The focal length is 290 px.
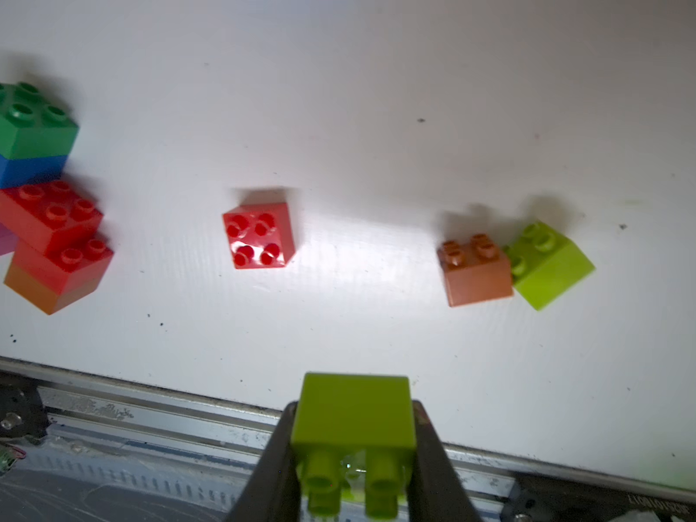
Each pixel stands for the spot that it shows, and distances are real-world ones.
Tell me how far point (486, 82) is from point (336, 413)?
15.3 centimetres

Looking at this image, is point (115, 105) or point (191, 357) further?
point (191, 357)

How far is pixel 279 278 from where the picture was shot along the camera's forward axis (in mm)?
191

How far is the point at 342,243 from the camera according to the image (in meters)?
0.179

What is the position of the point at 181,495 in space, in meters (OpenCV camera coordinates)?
(-0.154, 0.203, 0.277)

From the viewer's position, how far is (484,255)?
14.5 centimetres

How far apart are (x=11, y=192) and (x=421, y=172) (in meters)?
0.227

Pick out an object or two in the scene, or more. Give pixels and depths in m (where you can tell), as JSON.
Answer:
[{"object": "lime brick", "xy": [354, 411]}, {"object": "red brick", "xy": [258, 235], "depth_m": 0.162}, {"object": "orange brick", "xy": [476, 271], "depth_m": 0.142}]

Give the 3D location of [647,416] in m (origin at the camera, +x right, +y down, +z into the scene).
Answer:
(0.206, 0.099, 0.199)

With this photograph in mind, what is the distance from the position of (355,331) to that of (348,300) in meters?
0.022

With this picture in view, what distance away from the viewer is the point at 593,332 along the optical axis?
0.596 feet

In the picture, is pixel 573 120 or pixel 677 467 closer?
pixel 573 120

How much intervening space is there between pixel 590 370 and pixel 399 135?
0.619 feet

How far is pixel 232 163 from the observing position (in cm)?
16.8

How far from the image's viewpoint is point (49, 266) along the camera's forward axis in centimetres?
17.5

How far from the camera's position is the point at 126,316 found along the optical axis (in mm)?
216

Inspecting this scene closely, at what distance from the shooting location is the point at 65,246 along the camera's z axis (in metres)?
0.181

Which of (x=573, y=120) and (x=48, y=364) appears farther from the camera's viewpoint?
(x=48, y=364)
